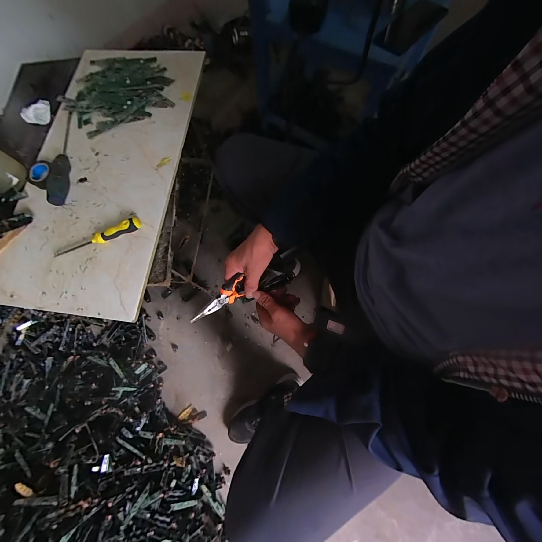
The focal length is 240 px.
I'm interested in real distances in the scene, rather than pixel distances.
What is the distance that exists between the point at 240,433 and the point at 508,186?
0.759 meters

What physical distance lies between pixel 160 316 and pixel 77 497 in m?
0.461

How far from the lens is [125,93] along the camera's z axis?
486mm

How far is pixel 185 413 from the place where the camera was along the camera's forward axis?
726 mm

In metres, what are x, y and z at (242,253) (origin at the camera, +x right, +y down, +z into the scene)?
(-0.046, -0.028, 0.380)

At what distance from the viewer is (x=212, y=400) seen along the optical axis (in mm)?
739

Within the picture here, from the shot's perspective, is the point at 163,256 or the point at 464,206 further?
the point at 163,256

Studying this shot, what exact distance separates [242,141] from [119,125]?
269 millimetres

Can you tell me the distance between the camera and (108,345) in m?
0.787

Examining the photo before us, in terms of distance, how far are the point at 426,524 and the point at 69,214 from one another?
1125mm

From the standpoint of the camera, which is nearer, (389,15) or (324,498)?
(324,498)

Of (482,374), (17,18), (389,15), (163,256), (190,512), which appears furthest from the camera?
(17,18)

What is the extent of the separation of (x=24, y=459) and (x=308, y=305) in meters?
0.898

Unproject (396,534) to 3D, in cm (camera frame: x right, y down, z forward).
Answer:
(32.4, 68.1, 60.8)

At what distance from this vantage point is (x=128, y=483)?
0.594 m

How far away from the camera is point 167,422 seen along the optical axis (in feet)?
2.300

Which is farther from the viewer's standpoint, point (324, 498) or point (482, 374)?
point (324, 498)

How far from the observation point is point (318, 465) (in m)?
0.282

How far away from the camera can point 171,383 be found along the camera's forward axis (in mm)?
752

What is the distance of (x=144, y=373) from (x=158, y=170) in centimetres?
62.3

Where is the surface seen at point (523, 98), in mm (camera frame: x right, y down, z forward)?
(180, -123, 168)

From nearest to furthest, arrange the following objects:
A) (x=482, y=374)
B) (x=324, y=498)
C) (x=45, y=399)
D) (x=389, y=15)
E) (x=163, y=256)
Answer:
(x=482, y=374) < (x=324, y=498) < (x=163, y=256) < (x=389, y=15) < (x=45, y=399)

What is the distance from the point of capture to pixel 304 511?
0.865ft
